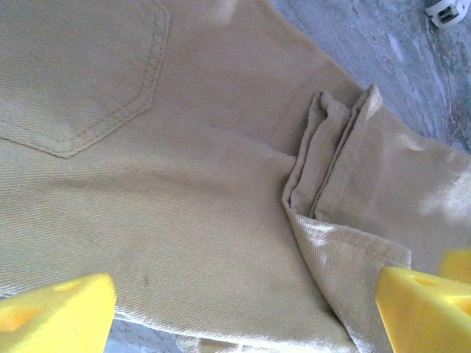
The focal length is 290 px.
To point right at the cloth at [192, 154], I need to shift 32 mm to the left and 6 mm up.
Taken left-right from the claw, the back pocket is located 90 mm to the left.
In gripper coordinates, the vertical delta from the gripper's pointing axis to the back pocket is 61 mm up.
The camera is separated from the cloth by 181 mm.
